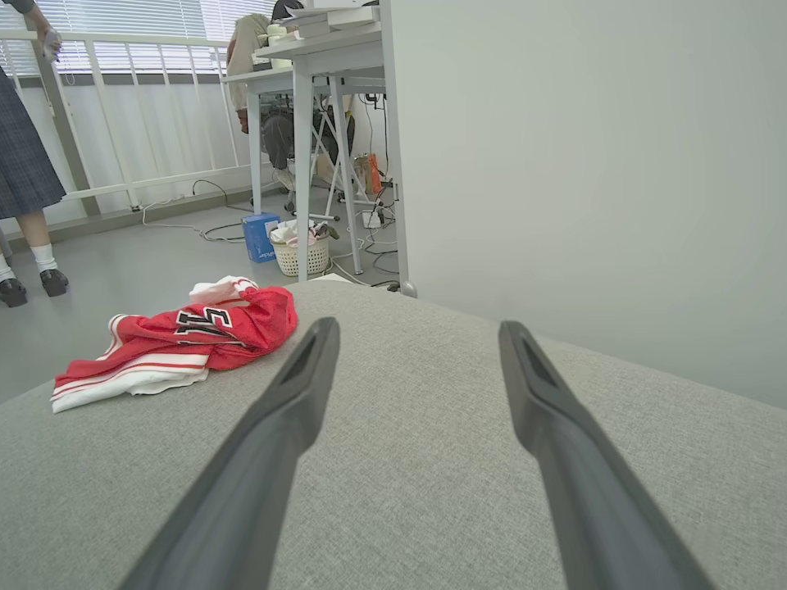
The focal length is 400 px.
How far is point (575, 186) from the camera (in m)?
0.558
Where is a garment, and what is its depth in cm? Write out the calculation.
Pixel: (184, 344)
Endpoints: (54, 386), (292, 298)
Size in the image = √((292 − 54)² + (386 − 298)²) = 254 px
Physical size ≈ 25.1 cm
Distance from the camera = focal length × physical size ÷ size in the image = 400 × 25.1 ÷ 254 = 39.5 cm
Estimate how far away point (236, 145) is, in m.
3.043
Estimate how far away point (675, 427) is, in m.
0.292
